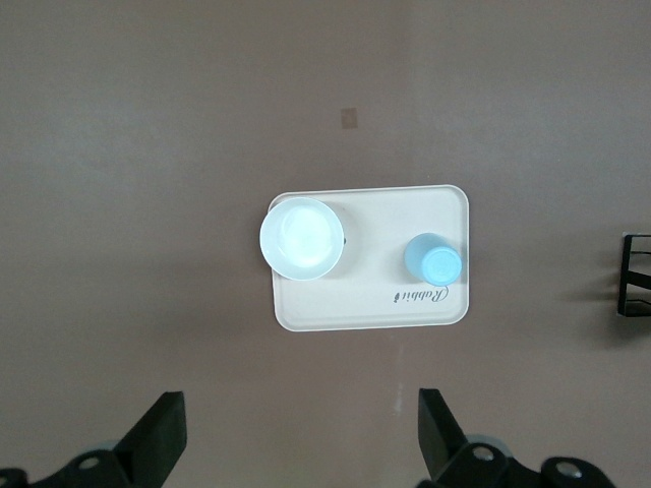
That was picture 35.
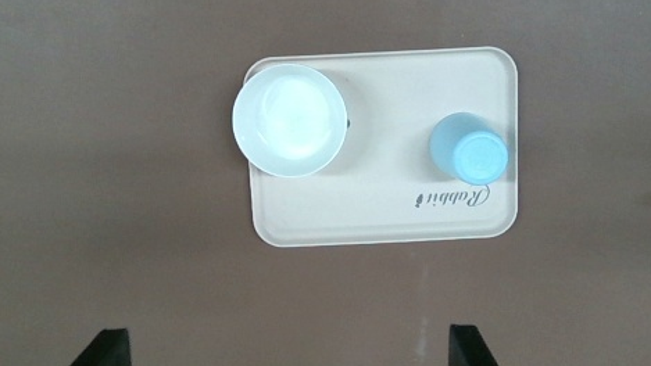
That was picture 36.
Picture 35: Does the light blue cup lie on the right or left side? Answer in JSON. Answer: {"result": "right"}
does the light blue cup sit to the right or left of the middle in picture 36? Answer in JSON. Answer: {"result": "right"}
